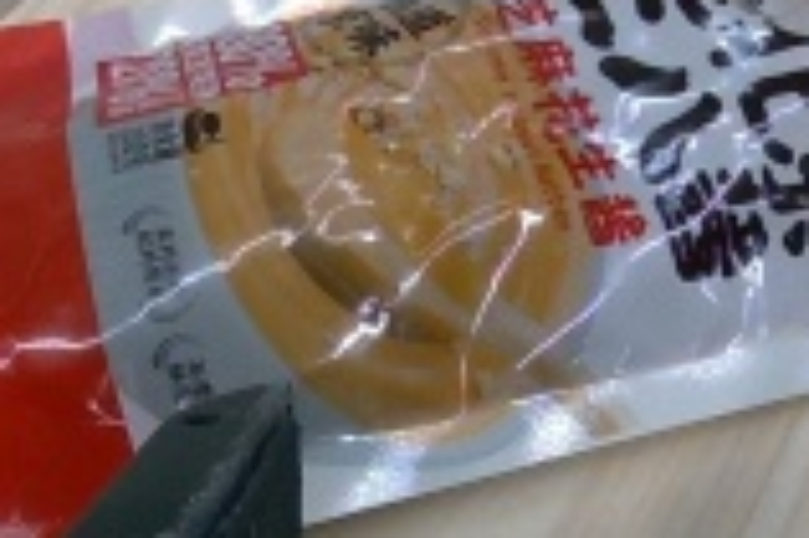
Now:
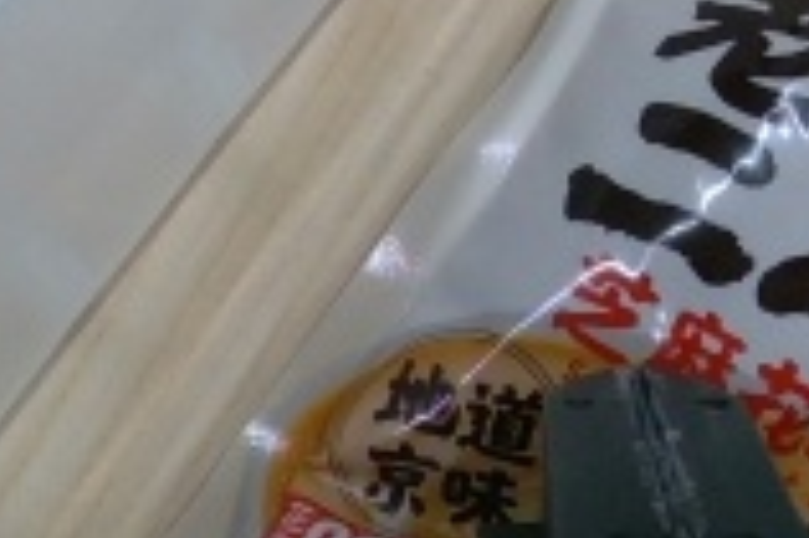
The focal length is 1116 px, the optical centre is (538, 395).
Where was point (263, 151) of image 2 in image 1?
out of view
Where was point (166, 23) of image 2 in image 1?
out of view
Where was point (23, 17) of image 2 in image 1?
out of view
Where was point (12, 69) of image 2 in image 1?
out of view
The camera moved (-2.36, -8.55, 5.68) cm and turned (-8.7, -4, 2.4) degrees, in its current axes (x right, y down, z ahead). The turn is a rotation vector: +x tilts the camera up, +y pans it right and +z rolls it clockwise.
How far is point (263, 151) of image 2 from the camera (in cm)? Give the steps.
Match in image 1: out of view, so can't triangulate
Estimated depth ~ 12.7 cm
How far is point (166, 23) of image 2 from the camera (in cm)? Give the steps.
Match in image 1: out of view, so can't triangulate
Estimated depth ~ 9.7 cm
